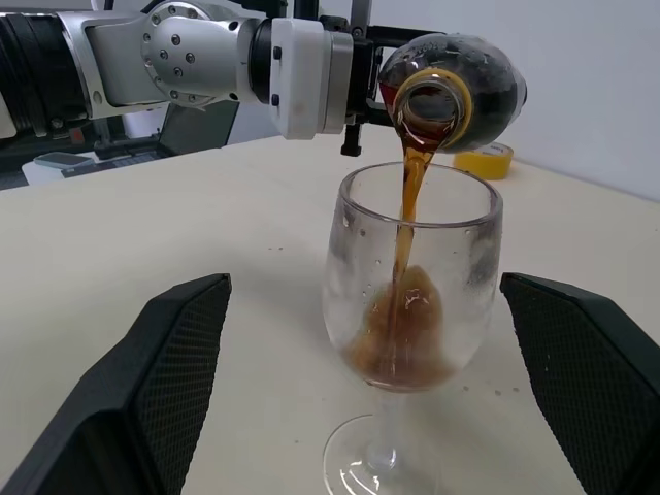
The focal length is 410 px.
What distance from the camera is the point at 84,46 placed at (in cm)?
22.9

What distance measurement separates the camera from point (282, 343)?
317 millimetres

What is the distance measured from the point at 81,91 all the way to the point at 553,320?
0.269 meters

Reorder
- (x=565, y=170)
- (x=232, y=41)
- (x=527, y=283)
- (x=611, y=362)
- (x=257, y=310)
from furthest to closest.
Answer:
(x=565, y=170)
(x=257, y=310)
(x=232, y=41)
(x=527, y=283)
(x=611, y=362)

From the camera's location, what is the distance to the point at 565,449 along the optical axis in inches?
3.08

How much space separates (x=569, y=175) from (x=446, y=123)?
618 millimetres

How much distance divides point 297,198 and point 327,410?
1.075ft

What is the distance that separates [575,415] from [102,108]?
0.281m

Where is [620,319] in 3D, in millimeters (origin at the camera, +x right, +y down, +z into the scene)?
(52, 12, 71)

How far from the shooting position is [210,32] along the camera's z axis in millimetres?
216

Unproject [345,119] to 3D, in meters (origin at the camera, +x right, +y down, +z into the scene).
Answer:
(0.012, -0.071, 0.222)

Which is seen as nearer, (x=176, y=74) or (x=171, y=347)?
(x=171, y=347)

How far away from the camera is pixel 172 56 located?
0.224 meters

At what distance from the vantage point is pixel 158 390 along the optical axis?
0.205ft

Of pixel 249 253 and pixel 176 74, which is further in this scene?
pixel 249 253

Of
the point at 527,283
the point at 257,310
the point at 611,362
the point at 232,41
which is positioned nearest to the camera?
the point at 611,362

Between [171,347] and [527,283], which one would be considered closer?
[171,347]

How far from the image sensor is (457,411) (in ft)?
0.878

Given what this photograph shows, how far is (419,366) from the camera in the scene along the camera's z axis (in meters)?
0.164

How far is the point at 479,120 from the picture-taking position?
15.5 centimetres

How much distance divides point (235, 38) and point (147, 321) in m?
0.192

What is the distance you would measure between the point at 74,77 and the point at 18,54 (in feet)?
0.088

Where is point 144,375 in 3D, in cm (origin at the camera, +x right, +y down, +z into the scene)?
(-2.7, 1.9, 6.0)
